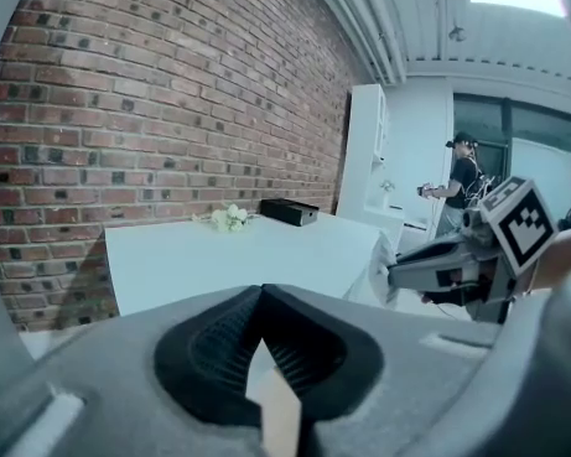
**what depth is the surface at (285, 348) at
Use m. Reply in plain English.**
Maybe 0.087 metres.

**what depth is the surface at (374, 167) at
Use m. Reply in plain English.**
Maybe 1.975 metres.

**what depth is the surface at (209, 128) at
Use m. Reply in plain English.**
Maybe 0.633 metres.

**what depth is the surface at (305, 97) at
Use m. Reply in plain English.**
Maybe 1.031 metres.

